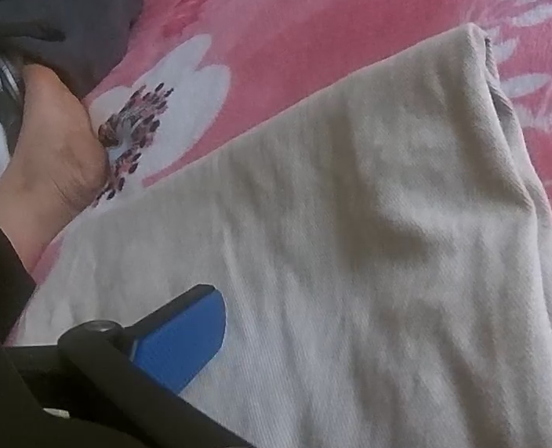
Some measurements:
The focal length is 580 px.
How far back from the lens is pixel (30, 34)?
56.3 cm
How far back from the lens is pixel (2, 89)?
56.6 cm
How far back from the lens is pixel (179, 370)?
11.4 cm
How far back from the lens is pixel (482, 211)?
13.3 cm
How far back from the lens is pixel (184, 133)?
36.7 cm
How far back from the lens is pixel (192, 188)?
20.5 cm
